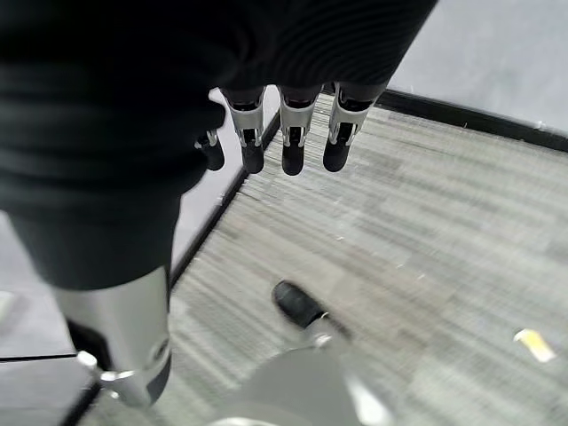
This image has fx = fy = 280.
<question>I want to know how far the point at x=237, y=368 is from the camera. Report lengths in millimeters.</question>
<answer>The camera is 610 millimeters from the point at x=237, y=368.</answer>
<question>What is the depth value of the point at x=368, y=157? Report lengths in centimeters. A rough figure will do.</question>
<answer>72 centimeters or so.</answer>
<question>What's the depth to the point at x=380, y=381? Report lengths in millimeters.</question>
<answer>Roughly 538 millimeters.</answer>
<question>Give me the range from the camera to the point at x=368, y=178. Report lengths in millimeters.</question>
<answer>Depth: 699 millimeters.</answer>
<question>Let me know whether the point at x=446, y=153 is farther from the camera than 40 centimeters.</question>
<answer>Yes</answer>
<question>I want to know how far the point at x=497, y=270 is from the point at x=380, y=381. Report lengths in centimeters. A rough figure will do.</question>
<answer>It comes to 32 centimeters.</answer>
